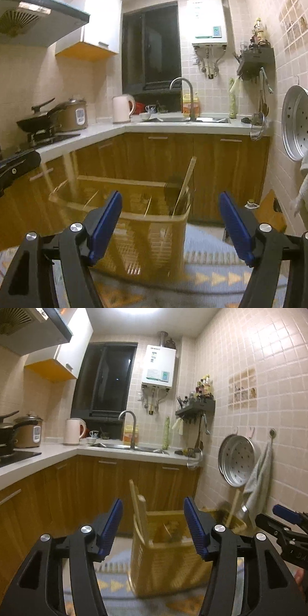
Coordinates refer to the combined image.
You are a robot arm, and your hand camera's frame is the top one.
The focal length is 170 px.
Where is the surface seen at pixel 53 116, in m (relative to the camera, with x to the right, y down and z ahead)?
(-0.611, -0.219, 0.868)

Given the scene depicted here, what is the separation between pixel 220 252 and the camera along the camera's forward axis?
256 millimetres

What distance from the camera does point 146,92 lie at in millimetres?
1765

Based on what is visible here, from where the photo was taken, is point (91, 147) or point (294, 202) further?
point (91, 147)

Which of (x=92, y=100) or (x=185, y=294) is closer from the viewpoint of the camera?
(x=185, y=294)

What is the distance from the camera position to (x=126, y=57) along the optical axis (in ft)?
5.778

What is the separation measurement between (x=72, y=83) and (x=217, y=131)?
1352mm

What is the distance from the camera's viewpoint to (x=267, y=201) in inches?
30.58

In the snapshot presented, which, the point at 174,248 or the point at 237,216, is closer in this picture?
the point at 237,216

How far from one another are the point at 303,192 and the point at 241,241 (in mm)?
397

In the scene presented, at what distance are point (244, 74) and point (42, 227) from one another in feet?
5.039

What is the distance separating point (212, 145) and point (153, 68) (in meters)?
1.146

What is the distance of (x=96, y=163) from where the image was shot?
3.315 ft

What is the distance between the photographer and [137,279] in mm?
215

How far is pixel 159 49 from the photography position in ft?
5.219

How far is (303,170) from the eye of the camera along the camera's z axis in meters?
0.326

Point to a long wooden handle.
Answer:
(189,173)

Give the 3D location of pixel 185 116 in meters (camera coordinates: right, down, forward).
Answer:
(0.295, -0.362, 1.561)
